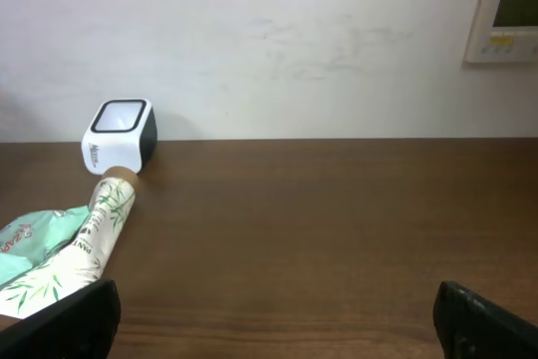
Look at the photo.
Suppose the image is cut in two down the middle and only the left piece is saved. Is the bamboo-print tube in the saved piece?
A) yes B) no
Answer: A)
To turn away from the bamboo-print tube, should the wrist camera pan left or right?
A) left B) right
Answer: B)
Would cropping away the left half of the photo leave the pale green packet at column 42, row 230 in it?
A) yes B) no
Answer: B)
